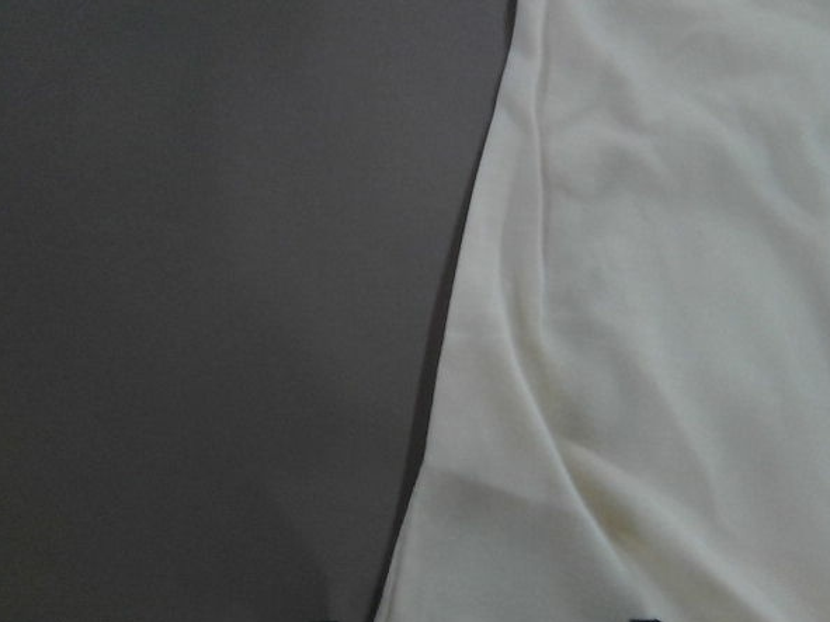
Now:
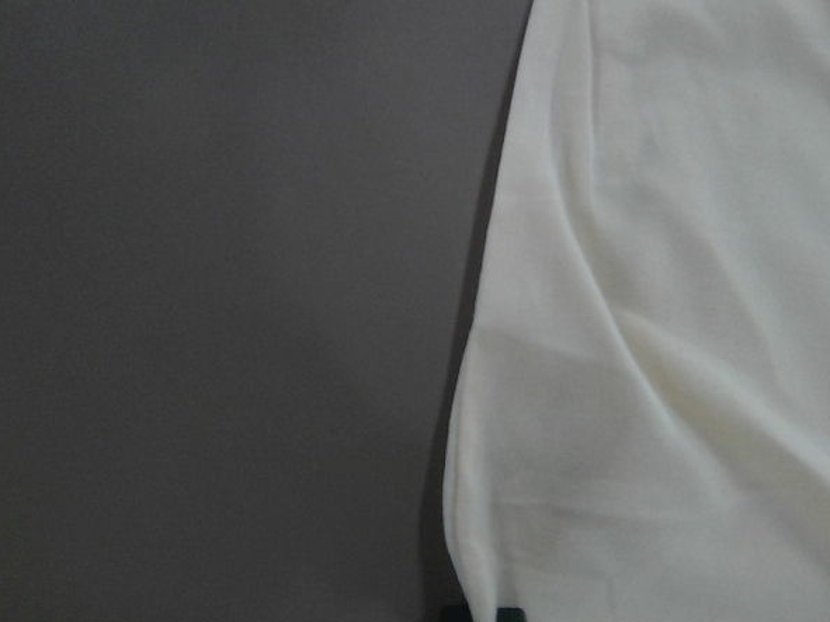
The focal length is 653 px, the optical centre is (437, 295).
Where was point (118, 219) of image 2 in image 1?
[56, 351]
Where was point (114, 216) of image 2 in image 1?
[52, 348]
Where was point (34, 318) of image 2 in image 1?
out of view
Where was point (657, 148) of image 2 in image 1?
[605, 284]
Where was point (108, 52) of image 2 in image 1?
[52, 177]
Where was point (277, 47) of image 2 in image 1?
[229, 176]
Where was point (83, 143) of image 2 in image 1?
[22, 271]
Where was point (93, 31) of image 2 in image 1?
[37, 155]
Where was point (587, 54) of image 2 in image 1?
[539, 190]
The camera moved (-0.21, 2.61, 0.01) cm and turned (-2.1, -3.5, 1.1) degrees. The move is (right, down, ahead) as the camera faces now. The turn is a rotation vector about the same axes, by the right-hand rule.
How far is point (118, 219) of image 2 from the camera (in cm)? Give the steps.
In image 1: (56, 351)
Lens distortion: small
With the camera's turn undone = (56, 351) rotated by (2.1, 3.5, -1.1) degrees = (109, 332)
Disparity in y = 332 − 219 = 113 px
Pixels from centre = 332 − 295 = 37 px
Depth = (focal length × move down − pixels from centre × move ahead) / disparity = (653 × 2.61 − 37 × 0.01) / 113 = (1704.33 − 0.37) / 113 = 1703.96 / 113 = 15.1 cm
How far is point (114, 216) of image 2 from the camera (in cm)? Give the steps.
In image 1: (52, 348)
Lens distortion: small
With the camera's turn undone = (52, 348) rotated by (2.1, 3.5, -1.1) degrees = (106, 329)
Disparity in y = 329 − 216 = 113 px
Pixels from centre = 329 − 295 = 34 px
Depth = (focal length × move down − pixels from centre × move ahead) / disparity = (653 × 2.61 − 34 × 0.01) / 113 = (1704.33 − 0.34) / 113 = 1703.99 / 113 = 15.1 cm
